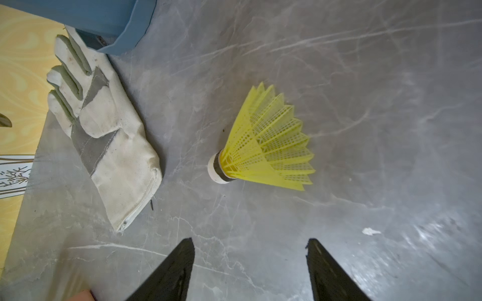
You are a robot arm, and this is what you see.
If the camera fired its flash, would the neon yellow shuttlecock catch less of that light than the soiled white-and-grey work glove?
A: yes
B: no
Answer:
B
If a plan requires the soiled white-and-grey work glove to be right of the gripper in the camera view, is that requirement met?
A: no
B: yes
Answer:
A
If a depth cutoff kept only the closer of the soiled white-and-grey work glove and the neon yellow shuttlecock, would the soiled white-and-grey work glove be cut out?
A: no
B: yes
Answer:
B
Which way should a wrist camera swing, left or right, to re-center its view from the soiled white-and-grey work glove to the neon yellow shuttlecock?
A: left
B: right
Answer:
B
